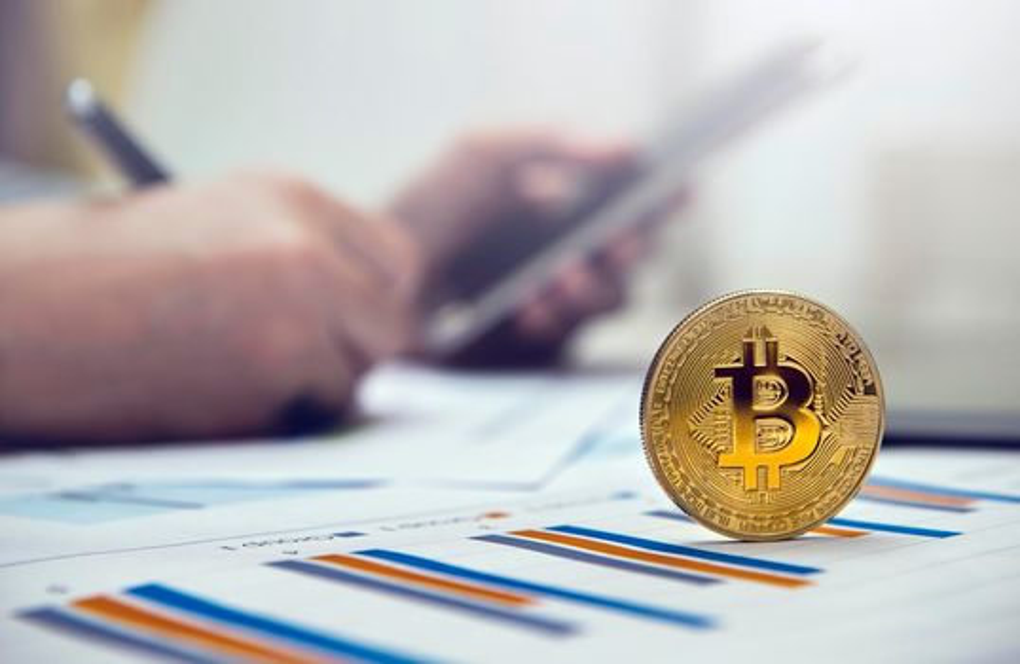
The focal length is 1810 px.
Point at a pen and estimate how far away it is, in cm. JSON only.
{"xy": [110, 135], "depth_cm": 77.1}
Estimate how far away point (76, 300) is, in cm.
69.5
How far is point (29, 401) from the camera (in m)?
0.685
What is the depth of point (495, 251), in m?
1.068
